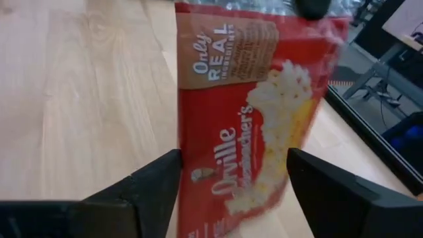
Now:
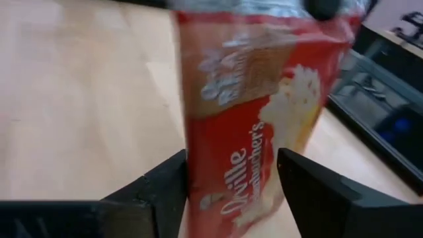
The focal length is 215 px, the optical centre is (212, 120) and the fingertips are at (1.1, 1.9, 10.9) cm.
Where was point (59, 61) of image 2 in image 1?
[83, 45]
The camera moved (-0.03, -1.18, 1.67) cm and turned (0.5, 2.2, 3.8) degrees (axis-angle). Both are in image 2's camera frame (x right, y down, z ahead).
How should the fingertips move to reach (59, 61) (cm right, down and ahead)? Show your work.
Same point in image 1: (83, 45)
Lens distortion: small
With the camera's turn undone = (83, 45) rotated by (-0.5, -2.2, -3.8) degrees = (67, 54)
Disparity in x = 67 - 59 = 8 px, too small to triangulate
Depth ~ 24.7 cm
Right of the camera ~ -17.9 cm
Down from the camera ~ -6.9 cm
From the fingertips = (right, down, depth) - fingertips = (-17.9, -6.9, 24.7) - (1.1, 1.9, 10.9) = (-19.0, -8.8, 13.8) cm
Between the fingers? no
